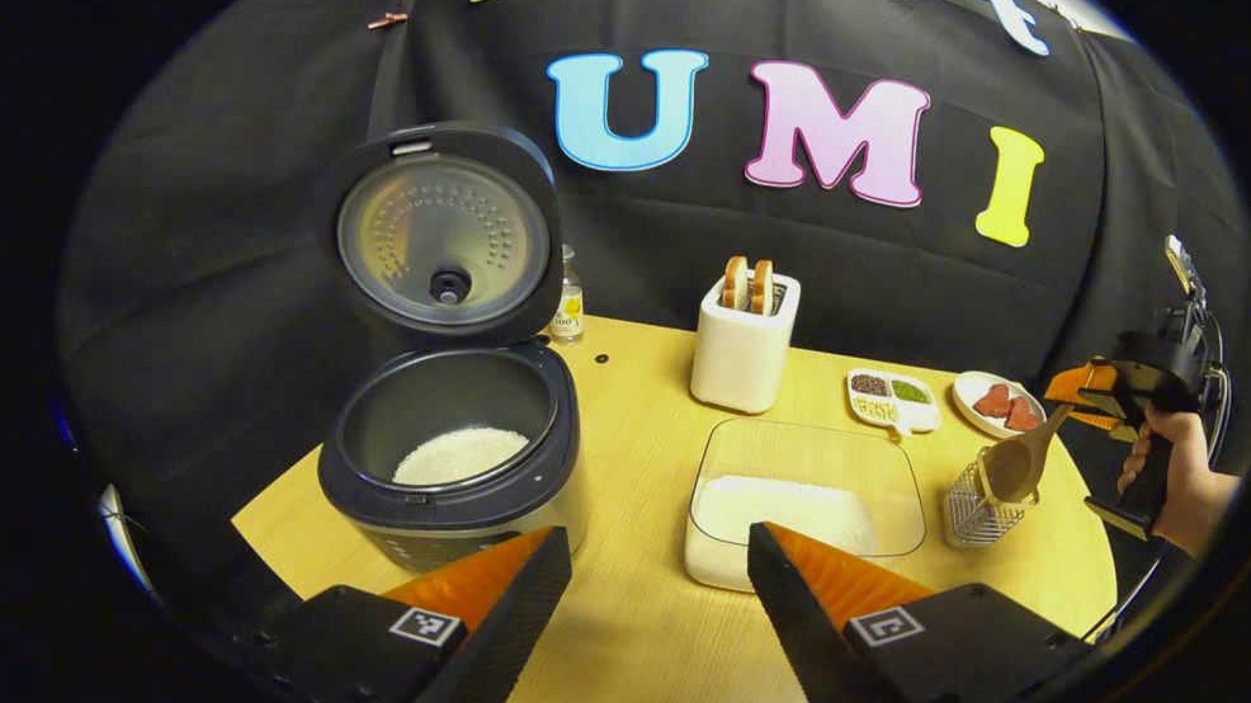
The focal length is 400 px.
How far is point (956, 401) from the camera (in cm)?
55.7
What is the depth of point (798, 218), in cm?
71.1
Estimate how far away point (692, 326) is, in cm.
86.9
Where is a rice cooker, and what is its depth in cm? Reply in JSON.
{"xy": [444, 466], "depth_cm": 34.6}
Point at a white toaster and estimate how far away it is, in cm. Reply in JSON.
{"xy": [744, 345], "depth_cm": 51.2}
